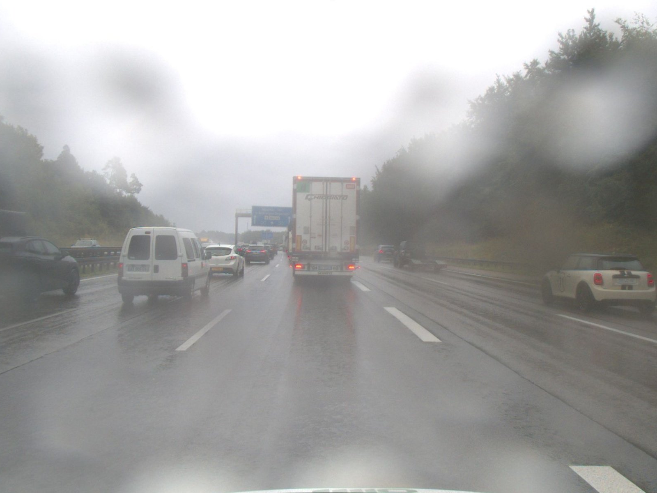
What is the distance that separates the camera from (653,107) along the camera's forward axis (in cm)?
3642

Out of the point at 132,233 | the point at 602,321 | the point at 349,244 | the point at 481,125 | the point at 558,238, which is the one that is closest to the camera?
the point at 602,321

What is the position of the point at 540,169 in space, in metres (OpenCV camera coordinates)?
(20.17, -6.97, 62.86)

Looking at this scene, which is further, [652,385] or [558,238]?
[558,238]

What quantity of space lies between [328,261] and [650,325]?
45.0 feet

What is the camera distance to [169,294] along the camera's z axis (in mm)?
16376

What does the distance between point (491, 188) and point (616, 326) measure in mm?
56219

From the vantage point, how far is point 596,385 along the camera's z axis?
7.34 metres

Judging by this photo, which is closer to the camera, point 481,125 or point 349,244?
point 349,244

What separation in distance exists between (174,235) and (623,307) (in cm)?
1066

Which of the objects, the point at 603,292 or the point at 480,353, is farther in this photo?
the point at 603,292

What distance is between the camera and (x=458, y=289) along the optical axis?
39.6m

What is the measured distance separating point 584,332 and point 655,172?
26684 millimetres

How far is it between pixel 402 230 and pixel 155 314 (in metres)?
11.6

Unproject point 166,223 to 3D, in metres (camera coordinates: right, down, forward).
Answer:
(-3.99, -0.54, 16.28)

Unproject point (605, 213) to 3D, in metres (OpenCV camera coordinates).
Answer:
(19.74, -2.27, 47.27)

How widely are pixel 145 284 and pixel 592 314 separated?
34.9ft

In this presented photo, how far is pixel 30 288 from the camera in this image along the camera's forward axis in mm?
16007

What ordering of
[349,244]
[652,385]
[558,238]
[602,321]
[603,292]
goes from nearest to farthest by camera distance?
[652,385] < [602,321] < [603,292] < [349,244] < [558,238]

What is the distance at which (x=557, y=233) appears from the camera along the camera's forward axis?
45.6m

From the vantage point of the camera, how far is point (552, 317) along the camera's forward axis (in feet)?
48.2

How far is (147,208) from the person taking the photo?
16213 millimetres

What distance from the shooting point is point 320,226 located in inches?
996
